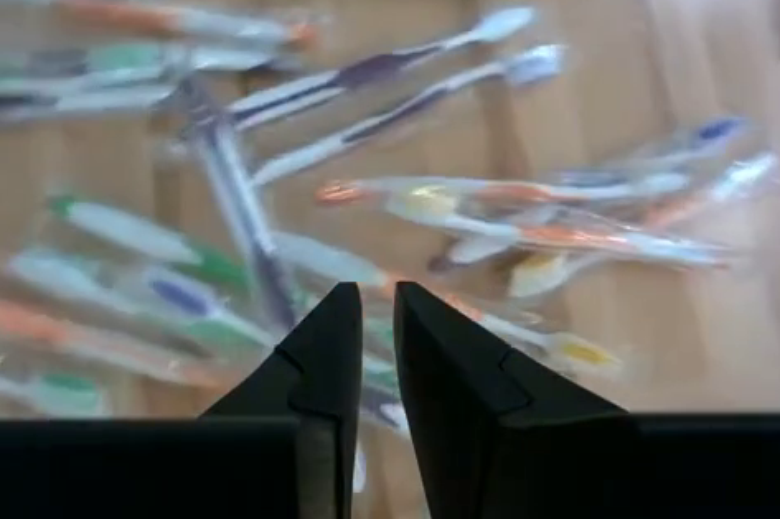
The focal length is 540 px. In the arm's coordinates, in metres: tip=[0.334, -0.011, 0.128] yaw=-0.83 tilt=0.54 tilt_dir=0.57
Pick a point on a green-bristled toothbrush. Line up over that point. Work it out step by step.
Green-bristled toothbrush: pixel (63, 394)
Going straight down, the gripper lands at: (328, 314)
Offset right in the picture ≈ -0.112 m
Offset up in the picture ≈ -0.035 m
Picture right, in the arm's axes = (cos(yaw), sin(yaw)) = (cos(-0.83), sin(-0.83)) = (0.675, -0.738)
Picture up, in the arm's axes = (-sin(yaw), cos(yaw)) = (0.738, 0.675)
Move = offset right × picture right + offset up × picture up = -0.112 × (0.675, -0.738) + (-0.035) × (0.738, 0.675) = (-0.101, 0.059) m
Goal = tip + move = (0.334, -0.011) + (-0.101, 0.059) = (0.233, 0.048) m
Distance to move = √((-0.101)² + 0.059²) = 0.117 m
Lined up before the move (within 0.02 m)? 0.117 ≥ 0.02, so no
